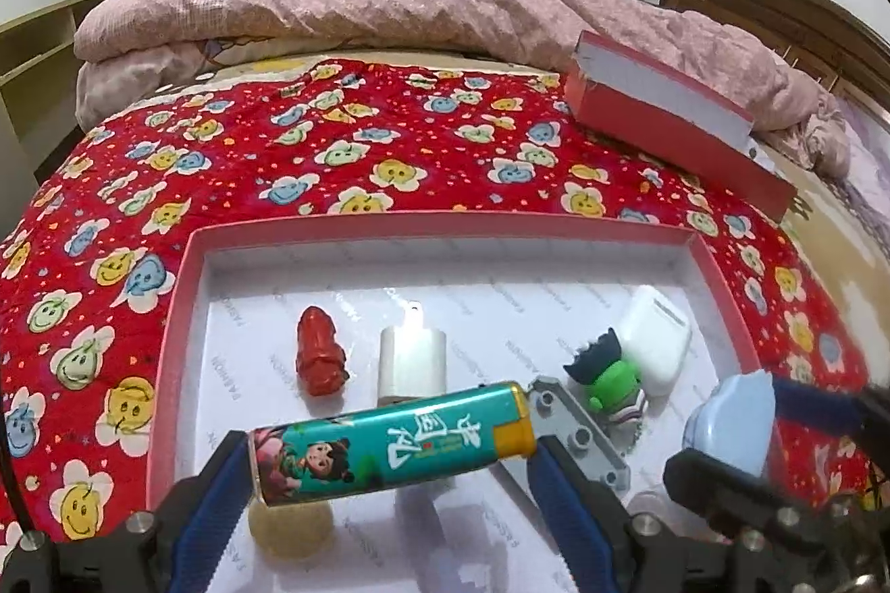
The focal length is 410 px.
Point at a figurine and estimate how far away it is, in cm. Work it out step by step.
Location: (321, 350)
Edges: (296, 354), (343, 348)
Apparent size = √((343 − 296)² + (354 − 348)²) = 47 px
Physical size ≈ 1.9 cm
Depth = focal length × physical size ÷ apparent size = 410 × 1.9 ÷ 47 = 16.6 cm
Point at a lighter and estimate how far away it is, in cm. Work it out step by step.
Location: (394, 450)
Edges: (383, 407), (398, 486)
Apparent size = √((398 − 383)² + (486 − 407)²) = 80 px
Physical size ≈ 2.2 cm
Depth = focal length × physical size ÷ apparent size = 410 × 2.2 ÷ 80 = 11.3 cm
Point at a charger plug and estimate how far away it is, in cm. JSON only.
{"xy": [412, 357], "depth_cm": 15.1}
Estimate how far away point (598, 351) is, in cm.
16.1
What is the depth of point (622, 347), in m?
0.168
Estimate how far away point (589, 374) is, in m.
0.161
